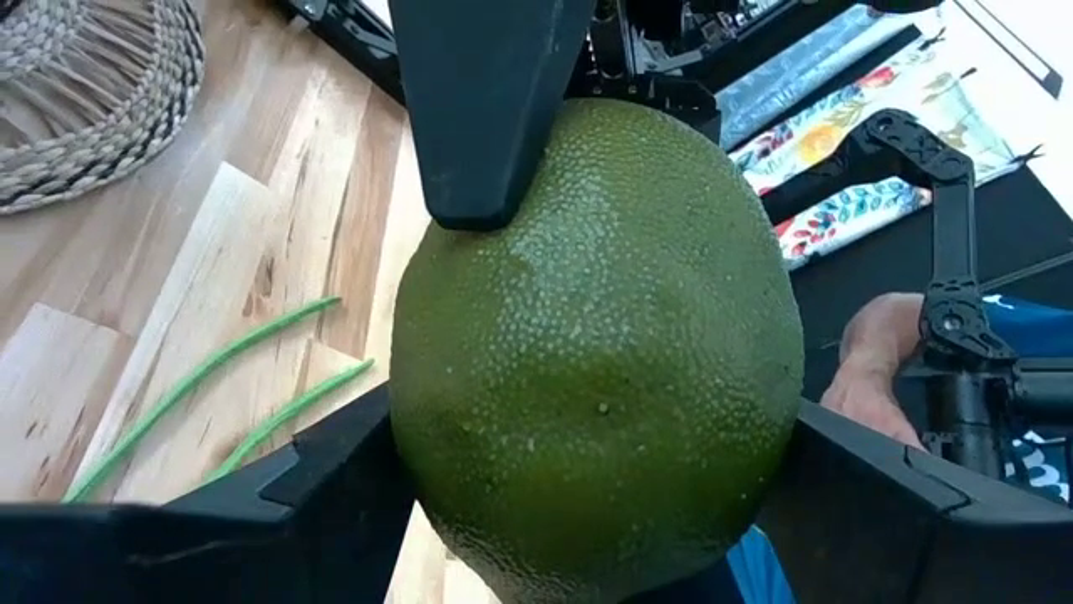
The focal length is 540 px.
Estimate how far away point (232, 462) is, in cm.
29.0
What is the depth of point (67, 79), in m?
0.30
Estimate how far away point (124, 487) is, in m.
0.25
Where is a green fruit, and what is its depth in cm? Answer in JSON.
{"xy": [597, 353], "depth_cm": 7.0}
